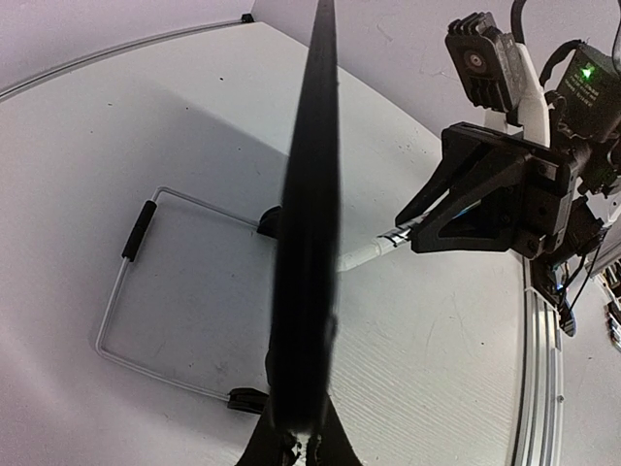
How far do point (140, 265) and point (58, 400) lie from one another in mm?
120

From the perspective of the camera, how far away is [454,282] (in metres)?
0.375

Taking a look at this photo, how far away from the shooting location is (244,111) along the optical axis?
0.408m

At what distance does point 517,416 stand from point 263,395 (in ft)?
1.018

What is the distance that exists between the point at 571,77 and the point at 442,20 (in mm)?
452

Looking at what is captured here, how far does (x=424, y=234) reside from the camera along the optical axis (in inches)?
6.54

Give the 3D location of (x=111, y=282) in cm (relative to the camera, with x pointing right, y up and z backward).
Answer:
(-14.2, -4.2, -21.5)

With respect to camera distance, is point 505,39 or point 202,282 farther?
point 202,282

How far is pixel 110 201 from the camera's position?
254 mm

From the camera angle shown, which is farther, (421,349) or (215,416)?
(421,349)

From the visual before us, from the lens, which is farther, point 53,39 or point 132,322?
point 53,39

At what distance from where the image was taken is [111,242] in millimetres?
233

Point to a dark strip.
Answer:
(309, 244)

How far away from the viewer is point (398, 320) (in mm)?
305

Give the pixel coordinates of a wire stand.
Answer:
(141,228)

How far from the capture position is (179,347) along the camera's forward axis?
0.211 metres

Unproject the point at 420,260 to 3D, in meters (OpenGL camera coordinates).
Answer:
(0.139, -0.040, -0.371)

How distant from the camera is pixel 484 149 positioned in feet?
0.601

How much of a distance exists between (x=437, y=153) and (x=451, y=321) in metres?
0.352
